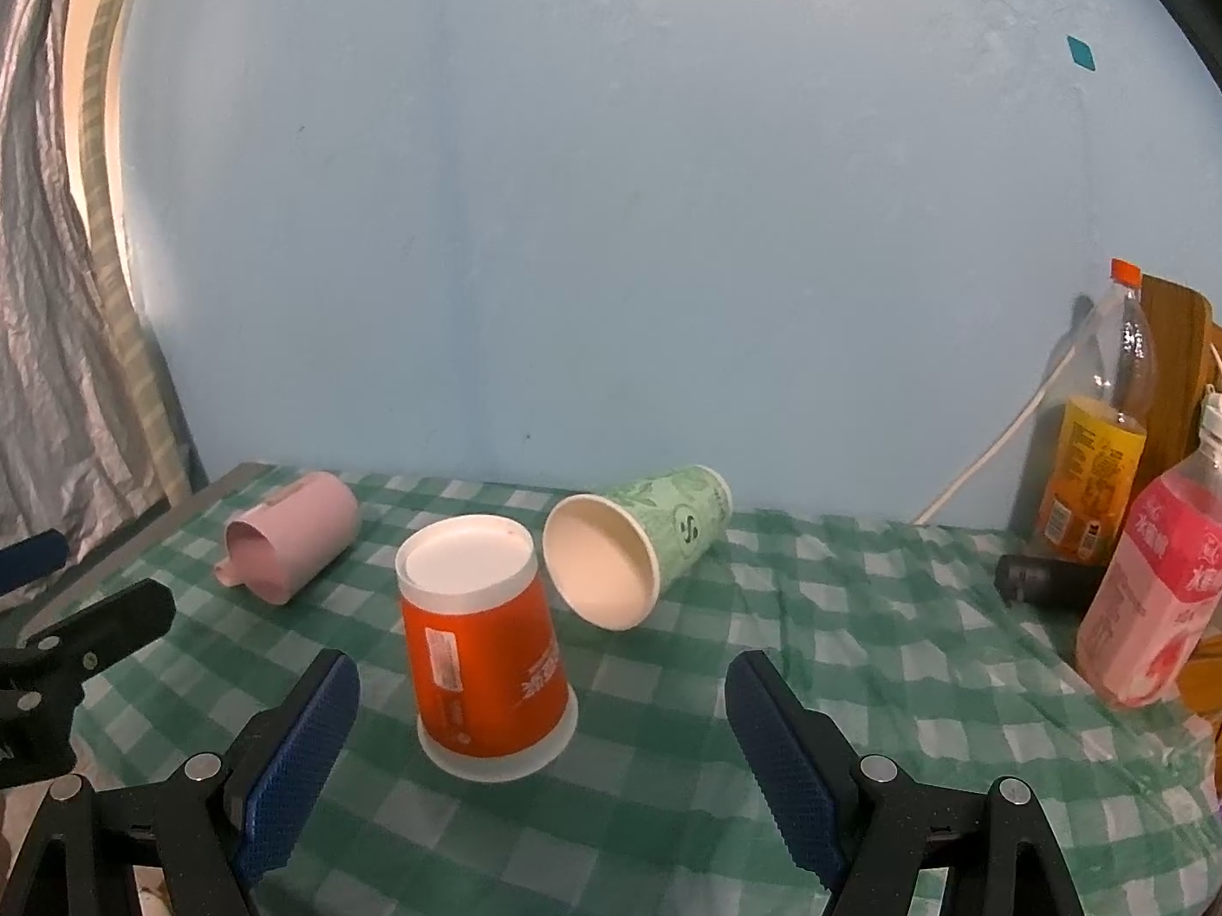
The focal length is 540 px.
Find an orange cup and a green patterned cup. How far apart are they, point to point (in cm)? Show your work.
Orange cup: pixel (495, 697), depth ≈ 21.7 cm
Green patterned cup: pixel (615, 548), depth ≈ 33.1 cm
Offset across the image ≈ 8.6 cm
Depth offset = 33.1 - 21.7 = 11.4 cm
Total distance = √(offset across the image² + depth offset²) = √(8.6² + 11.4²) = 14.3 cm
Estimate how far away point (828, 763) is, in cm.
7.1
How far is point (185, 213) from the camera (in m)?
0.478
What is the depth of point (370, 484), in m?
0.531
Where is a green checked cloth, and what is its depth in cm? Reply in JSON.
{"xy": [615, 908], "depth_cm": 17.4}
